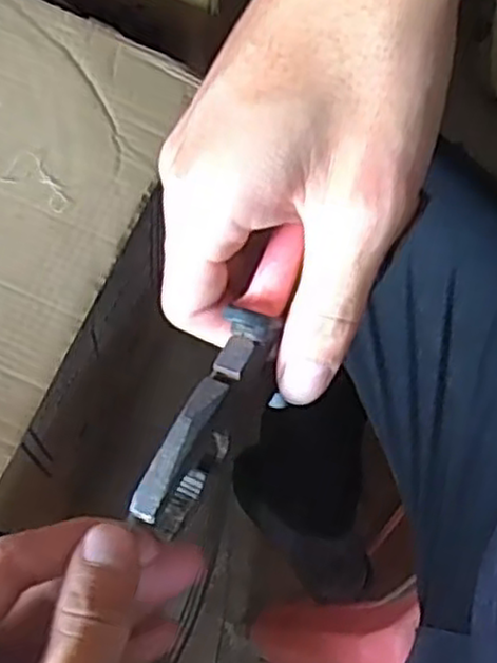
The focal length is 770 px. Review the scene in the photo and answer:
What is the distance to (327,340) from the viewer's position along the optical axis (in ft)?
0.783

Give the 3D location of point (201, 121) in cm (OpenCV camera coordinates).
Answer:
(-1.4, -5.9, 22.7)

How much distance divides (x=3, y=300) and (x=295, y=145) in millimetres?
365

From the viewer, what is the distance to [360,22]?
0.214 m

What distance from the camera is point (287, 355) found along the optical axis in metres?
0.245

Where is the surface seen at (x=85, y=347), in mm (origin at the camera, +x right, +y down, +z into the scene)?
(-148, 15, 697)

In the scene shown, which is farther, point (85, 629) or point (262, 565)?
point (262, 565)

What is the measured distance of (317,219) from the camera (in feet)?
0.743

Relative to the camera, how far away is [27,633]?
22.0 centimetres

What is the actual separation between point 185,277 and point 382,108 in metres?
0.074

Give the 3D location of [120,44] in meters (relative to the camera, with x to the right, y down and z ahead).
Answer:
(-0.098, -0.216, 0.614)

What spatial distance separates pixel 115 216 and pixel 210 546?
50.3 centimetres

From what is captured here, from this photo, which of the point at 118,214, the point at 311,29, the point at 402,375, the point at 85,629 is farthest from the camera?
the point at 118,214

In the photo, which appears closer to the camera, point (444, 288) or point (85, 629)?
point (85, 629)

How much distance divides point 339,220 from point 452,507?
298 millimetres

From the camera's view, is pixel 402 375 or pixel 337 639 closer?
pixel 402 375

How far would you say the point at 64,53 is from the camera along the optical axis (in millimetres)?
604

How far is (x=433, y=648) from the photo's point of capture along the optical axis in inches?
16.94

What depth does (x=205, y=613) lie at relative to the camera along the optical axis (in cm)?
90.9

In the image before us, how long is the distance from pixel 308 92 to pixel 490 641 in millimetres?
292

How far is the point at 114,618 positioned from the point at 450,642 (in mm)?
287

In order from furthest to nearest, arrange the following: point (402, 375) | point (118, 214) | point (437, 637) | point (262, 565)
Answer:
point (262, 565) > point (118, 214) > point (402, 375) > point (437, 637)

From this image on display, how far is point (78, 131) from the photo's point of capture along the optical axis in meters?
0.580
